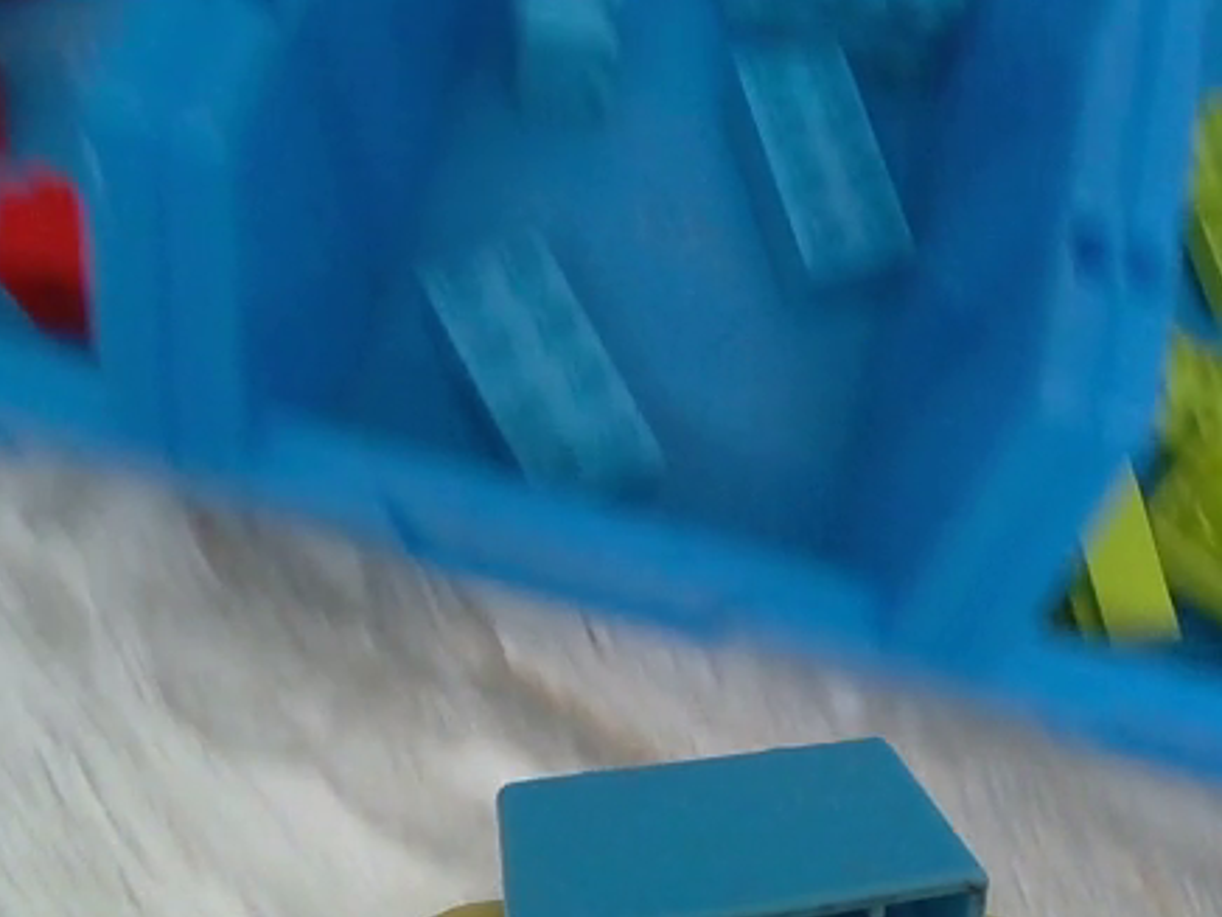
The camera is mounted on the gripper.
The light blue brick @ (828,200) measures 35 mm across.
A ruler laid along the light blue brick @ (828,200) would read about 70 mm.
